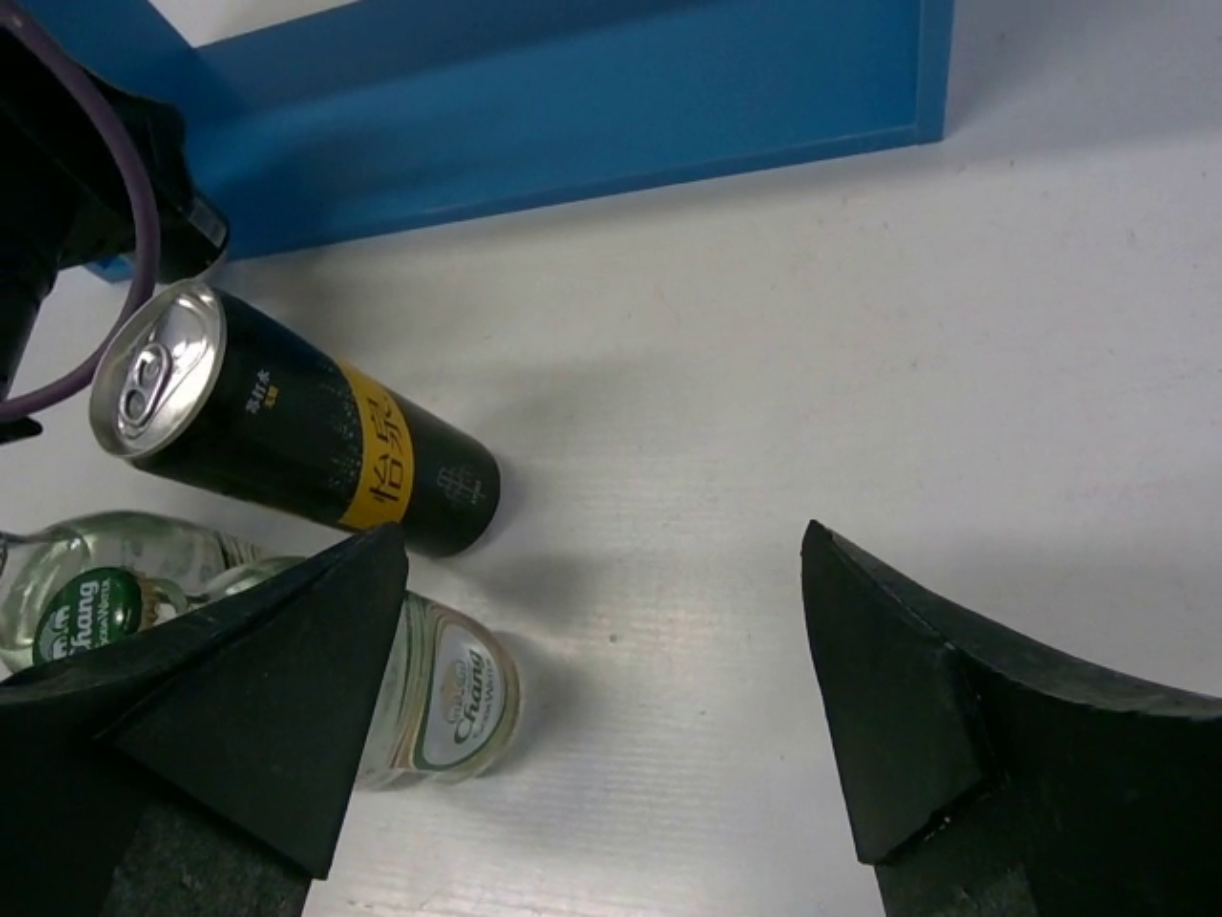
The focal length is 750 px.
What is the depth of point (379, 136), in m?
0.446
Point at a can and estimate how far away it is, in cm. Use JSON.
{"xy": [210, 396], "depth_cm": 20.2}
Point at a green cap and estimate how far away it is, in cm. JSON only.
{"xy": [96, 610], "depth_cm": 15.5}
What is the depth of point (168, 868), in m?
0.076
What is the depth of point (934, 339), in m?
0.303
